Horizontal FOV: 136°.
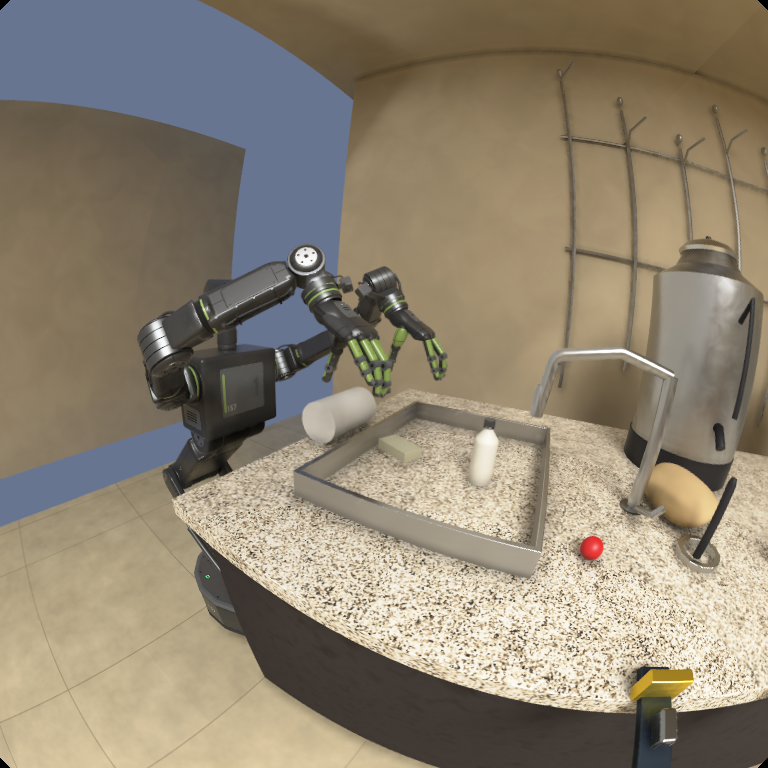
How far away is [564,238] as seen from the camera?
1418 mm

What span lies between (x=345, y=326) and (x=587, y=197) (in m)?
1.686

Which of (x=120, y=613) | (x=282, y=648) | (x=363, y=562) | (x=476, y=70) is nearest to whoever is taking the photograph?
(x=363, y=562)

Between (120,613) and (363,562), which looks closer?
(363,562)

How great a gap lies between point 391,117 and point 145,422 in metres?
3.496

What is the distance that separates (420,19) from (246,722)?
11.312 feet

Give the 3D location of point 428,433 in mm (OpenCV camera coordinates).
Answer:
(142, 157, 1012)

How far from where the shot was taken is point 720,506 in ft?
1.096

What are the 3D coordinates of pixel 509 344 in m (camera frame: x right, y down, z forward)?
(0.694, -0.218, 1.686)

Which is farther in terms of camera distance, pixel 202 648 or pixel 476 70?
pixel 476 70

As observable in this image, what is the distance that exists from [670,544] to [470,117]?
2.242 meters

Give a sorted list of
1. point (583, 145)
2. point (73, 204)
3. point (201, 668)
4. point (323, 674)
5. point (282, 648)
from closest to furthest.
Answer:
point (323, 674) < point (282, 648) < point (201, 668) < point (583, 145) < point (73, 204)

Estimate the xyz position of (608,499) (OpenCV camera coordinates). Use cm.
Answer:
(54.6, 28.1, 61.8)

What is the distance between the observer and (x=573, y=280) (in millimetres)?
1414

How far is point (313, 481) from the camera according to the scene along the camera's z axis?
59.2 cm

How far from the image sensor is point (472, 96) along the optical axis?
4.651 ft

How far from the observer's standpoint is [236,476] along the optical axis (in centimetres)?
66.8

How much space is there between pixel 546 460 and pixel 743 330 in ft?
2.288

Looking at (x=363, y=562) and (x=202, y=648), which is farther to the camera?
(x=202, y=648)

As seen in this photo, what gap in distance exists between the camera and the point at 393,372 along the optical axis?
2.067 metres

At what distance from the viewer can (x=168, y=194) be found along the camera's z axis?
7.726 ft

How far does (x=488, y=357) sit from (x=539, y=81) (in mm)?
1839

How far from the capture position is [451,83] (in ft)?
4.743
